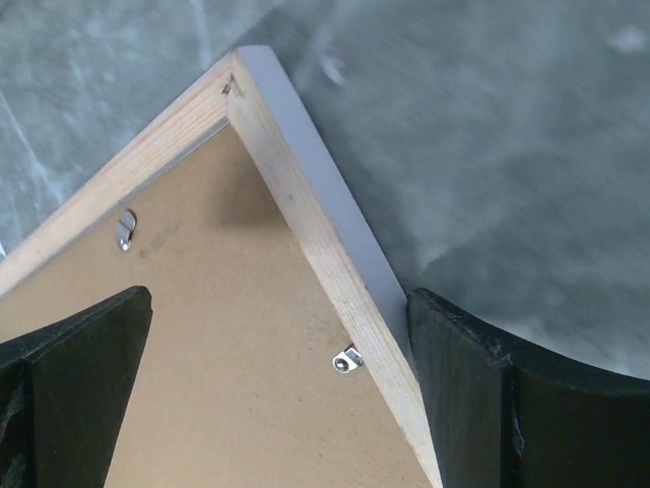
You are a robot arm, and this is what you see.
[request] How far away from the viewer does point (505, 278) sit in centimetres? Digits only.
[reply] 14.2
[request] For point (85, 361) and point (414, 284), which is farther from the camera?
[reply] point (414, 284)
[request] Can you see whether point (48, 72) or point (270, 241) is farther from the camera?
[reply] point (48, 72)
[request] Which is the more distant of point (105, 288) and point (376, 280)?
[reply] point (105, 288)
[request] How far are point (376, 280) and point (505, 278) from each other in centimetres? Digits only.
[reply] 4.0
